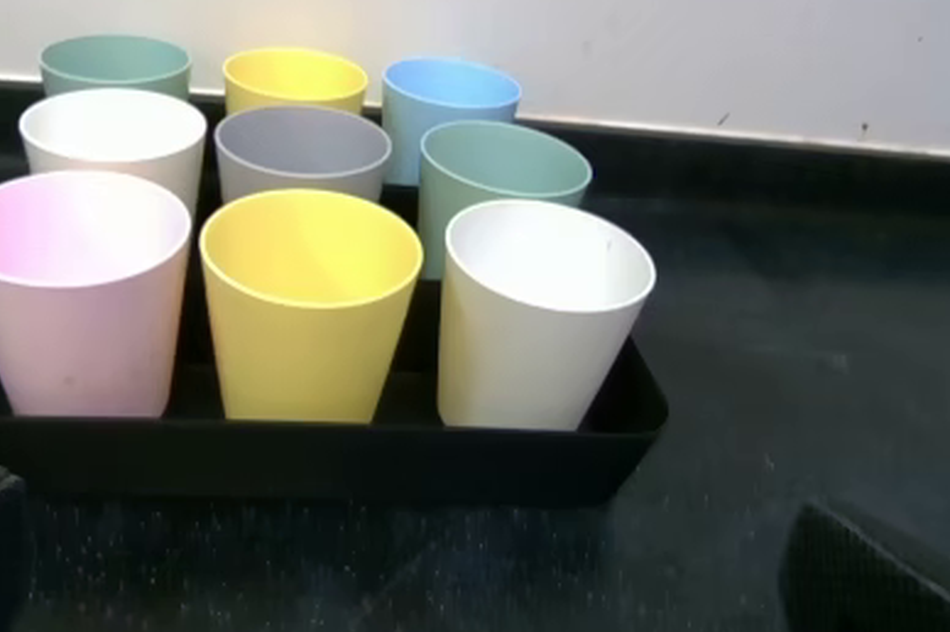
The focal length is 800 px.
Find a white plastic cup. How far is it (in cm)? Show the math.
Pixel: (547, 282)
Opposite edges: (541, 427), (553, 204)
Span in pixels = √((553 − 541)² + (427 − 204)²) = 223 px
Actual span ≈ 8.3 cm
Depth = focal length × actual span ÷ span in pixels = 800 × 8.3 ÷ 223 = 29.8 cm
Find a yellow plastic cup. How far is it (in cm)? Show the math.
Pixel: (314, 258)
Opposite edges: (306, 420), (314, 190)
Span in pixels = √((314 − 306)² + (420 − 190)²) = 230 px
Actual span ≈ 8.1 cm
Depth = focal length × actual span ÷ span in pixels = 800 × 8.1 ÷ 230 = 28.2 cm
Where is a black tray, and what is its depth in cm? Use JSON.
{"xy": [182, 456], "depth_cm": 26.4}
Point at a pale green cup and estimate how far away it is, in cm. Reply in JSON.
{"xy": [488, 160], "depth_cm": 36.5}
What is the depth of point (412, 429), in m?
0.258
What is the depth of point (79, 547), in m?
0.259
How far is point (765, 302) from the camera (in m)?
0.432
